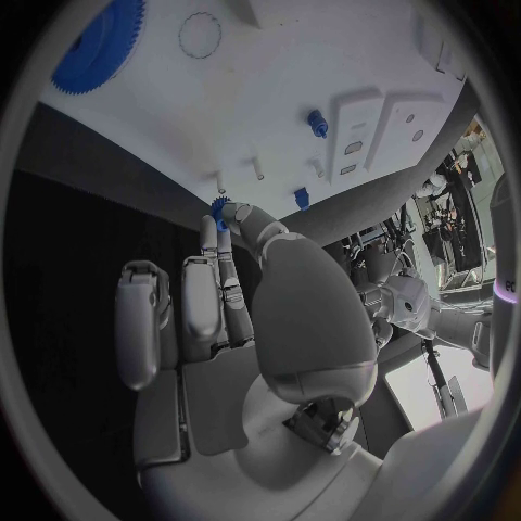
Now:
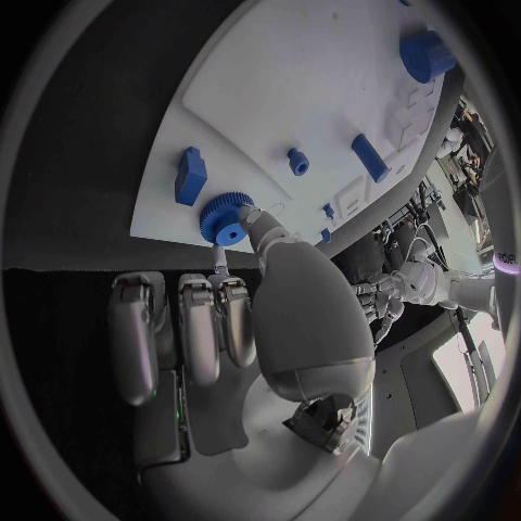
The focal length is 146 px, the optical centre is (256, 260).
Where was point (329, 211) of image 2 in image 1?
[319, 119]
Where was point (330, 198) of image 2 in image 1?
[324, 96]
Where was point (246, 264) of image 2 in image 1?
[160, 203]
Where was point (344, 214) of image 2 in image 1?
[337, 164]
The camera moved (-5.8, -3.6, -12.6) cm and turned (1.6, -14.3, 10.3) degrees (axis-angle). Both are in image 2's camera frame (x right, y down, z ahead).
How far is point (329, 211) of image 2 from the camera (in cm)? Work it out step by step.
Match in image 1: (319, 119)
Lens distortion: too large to triangulate
Depth ~ 20.5 cm
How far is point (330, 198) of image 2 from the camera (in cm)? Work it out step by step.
Match in image 1: (324, 96)
Lens distortion: too large to triangulate
Depth ~ 19.5 cm
